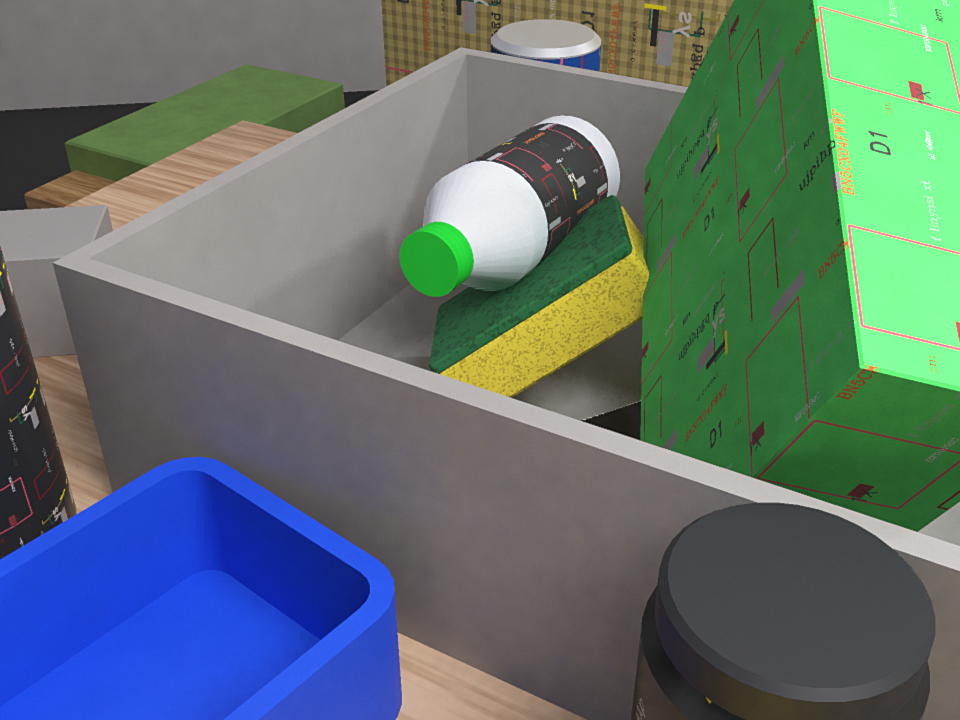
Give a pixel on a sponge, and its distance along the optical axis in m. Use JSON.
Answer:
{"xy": [547, 308], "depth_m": 0.472}

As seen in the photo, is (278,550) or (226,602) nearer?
(278,550)

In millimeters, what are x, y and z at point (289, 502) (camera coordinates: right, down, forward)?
(-72, 54, 400)

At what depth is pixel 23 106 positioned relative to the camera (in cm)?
305.7

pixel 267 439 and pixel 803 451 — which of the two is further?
pixel 267 439

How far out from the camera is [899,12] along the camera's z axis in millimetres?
353

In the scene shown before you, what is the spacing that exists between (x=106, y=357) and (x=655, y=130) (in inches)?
12.24

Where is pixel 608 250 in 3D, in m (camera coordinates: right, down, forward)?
(0.056, -0.048, 0.461)

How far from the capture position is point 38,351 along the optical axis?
563 millimetres

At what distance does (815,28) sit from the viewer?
1.111 ft

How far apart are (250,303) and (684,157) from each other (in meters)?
0.209

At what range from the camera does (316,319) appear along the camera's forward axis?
549 mm

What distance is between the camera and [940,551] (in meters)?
0.271

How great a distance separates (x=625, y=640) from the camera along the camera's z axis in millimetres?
341

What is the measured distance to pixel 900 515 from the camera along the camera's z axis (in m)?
0.320

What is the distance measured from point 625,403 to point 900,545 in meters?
0.254

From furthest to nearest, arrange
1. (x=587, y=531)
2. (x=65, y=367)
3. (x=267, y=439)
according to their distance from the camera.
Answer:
1. (x=65, y=367)
2. (x=267, y=439)
3. (x=587, y=531)

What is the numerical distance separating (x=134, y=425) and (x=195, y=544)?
5.5 centimetres
